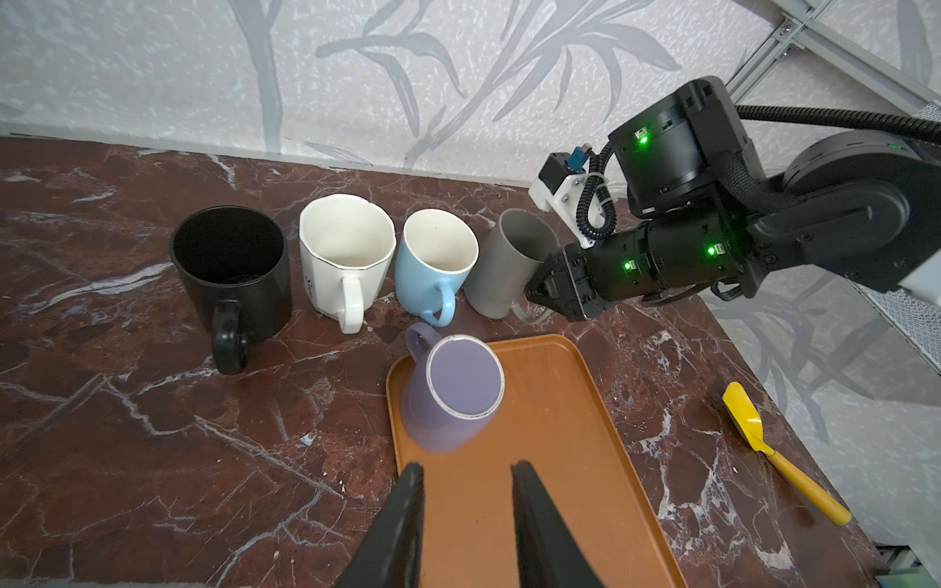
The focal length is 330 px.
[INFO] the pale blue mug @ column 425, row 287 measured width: 73 mm
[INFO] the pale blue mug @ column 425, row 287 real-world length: 117 mm
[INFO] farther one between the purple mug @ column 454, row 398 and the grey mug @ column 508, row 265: The grey mug
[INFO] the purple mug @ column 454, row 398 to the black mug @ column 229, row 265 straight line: 257 mm
